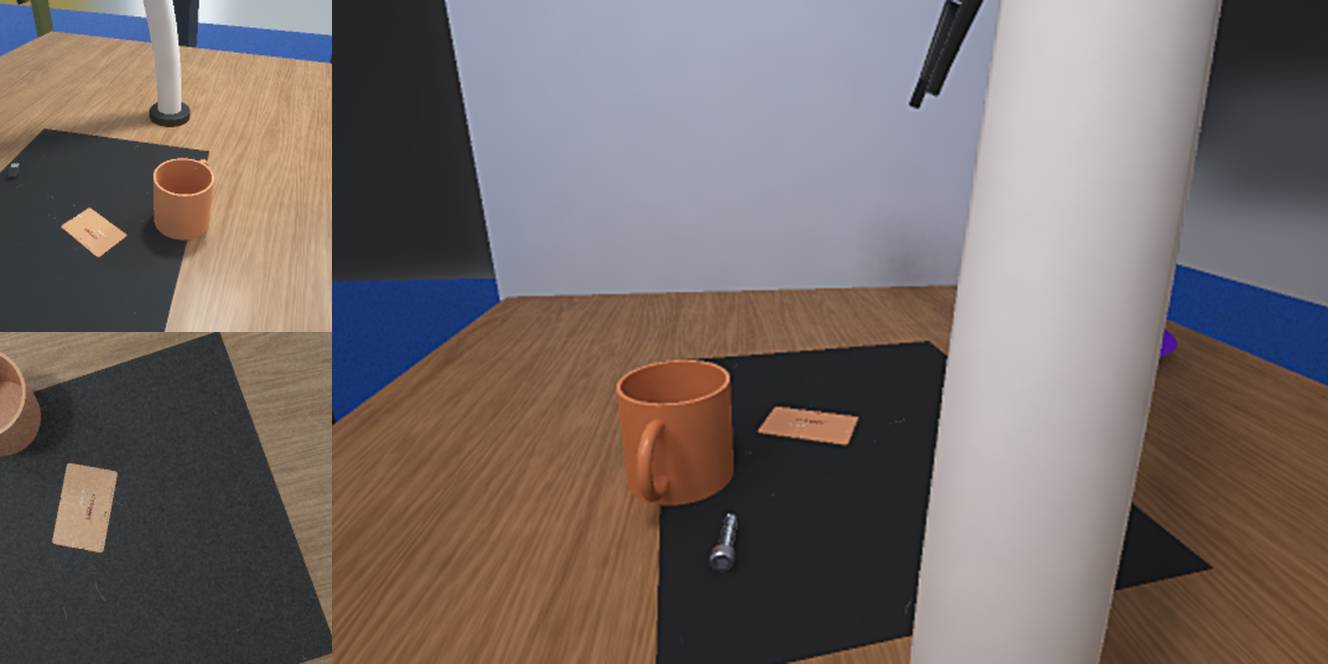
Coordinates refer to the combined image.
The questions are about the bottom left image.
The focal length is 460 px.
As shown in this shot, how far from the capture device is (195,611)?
1.554ft

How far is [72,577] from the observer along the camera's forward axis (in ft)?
1.520

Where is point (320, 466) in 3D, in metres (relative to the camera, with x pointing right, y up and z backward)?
(0.156, 0.033, -0.502)

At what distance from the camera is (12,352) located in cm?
47.8

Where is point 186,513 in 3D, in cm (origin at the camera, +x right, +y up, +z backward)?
(2.0, -1.6, -48.2)

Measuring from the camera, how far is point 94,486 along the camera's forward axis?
0.473 metres

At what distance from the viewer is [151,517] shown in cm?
47.8

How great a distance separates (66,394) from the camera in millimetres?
480

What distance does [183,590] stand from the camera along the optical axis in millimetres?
474

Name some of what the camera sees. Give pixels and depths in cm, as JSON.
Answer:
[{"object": "card", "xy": [84, 507], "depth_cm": 47.0}]

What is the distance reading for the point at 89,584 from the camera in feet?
1.524
